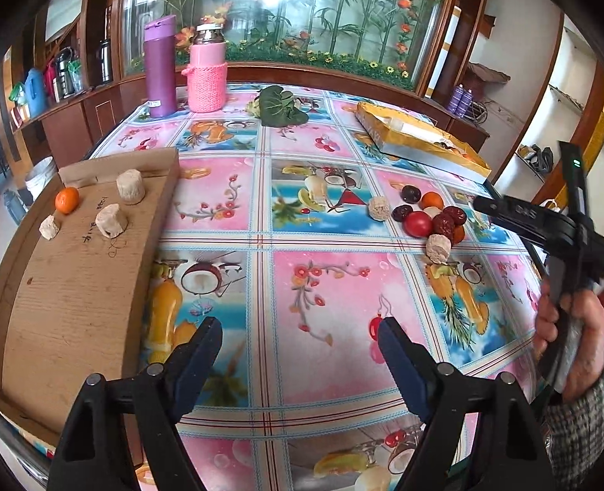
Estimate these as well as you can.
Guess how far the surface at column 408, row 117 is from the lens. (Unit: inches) 19.0
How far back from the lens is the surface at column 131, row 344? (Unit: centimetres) 11.0
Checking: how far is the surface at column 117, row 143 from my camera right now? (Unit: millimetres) 298
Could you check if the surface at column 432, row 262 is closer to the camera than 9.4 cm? Nope
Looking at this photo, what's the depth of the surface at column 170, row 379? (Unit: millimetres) 63
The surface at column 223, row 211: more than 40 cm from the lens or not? Nope
